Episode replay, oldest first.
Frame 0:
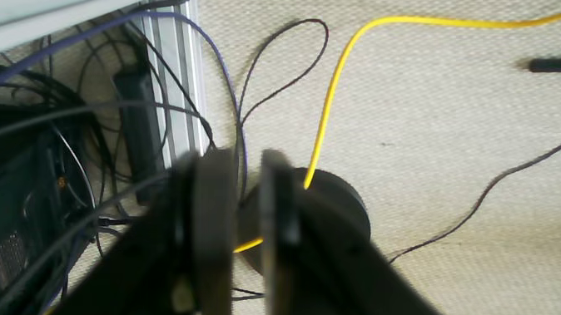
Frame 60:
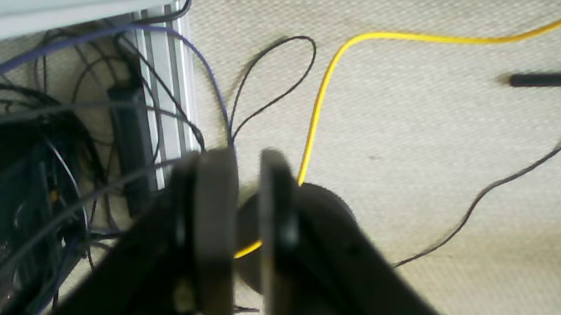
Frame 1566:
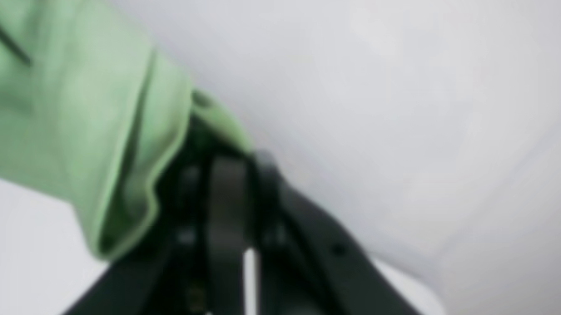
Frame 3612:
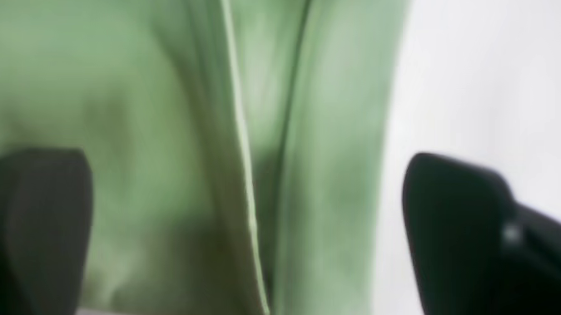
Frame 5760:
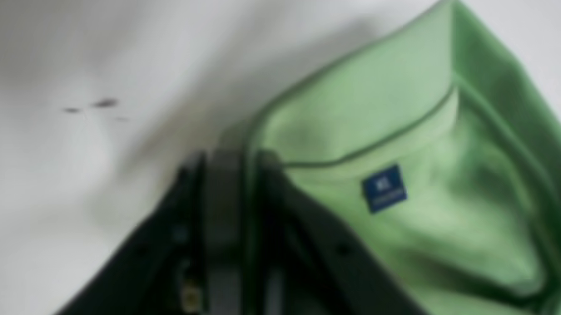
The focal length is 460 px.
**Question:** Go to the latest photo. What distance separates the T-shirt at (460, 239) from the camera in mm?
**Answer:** 233

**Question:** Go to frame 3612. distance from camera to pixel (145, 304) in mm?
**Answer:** 135

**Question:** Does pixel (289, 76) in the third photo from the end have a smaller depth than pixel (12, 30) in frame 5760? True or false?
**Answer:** False

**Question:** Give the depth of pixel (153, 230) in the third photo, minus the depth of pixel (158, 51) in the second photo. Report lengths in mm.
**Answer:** -506

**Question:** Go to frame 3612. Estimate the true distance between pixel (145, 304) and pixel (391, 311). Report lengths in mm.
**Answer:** 100

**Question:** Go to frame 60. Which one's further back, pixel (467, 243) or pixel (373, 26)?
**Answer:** pixel (467, 243)

